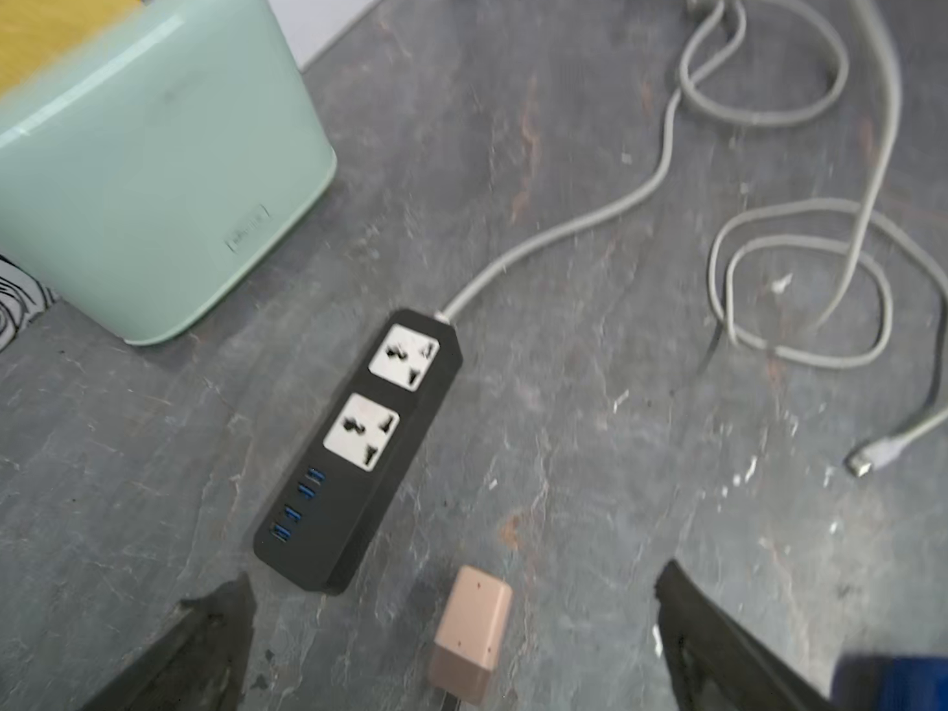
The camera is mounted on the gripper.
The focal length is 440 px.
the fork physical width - no fork in this image
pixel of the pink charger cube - (472, 633)
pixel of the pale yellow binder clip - not in this picture
